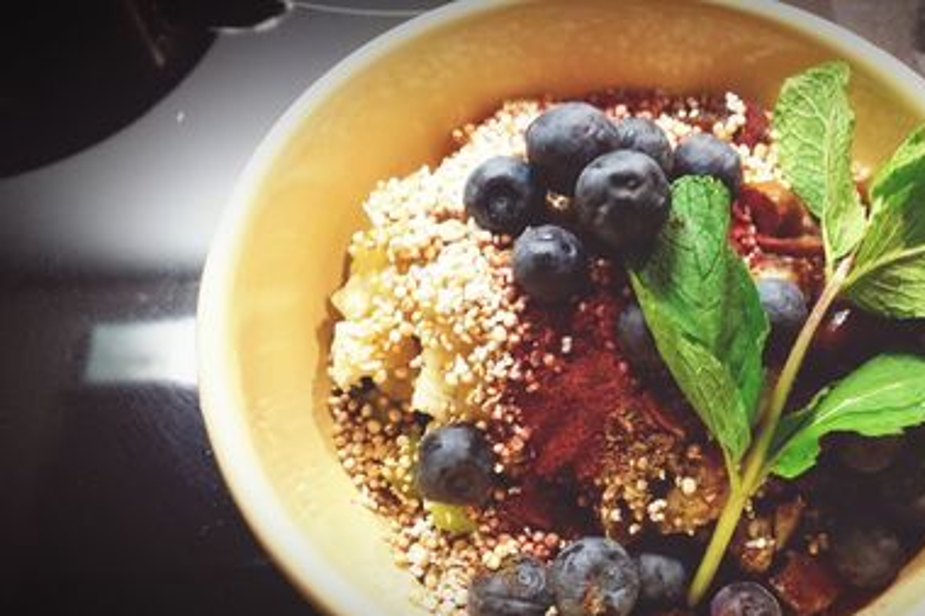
Q: Let's figure out how wide the blueberry @ (624,200) is. I need it in cm.
A: Approximately 1.5 cm.
Q: Quick question, how long is the mint stem @ (763,439) in cm?
A: Approximately 5.8 cm.
Q: Check the length of the mint leaf @ (704,312). I need it in cm.
A: Approximately 4.2 cm.
Q: distance from camera to the mint leaf @ (704,312) in cm?
A: Approximately 23.6 cm.
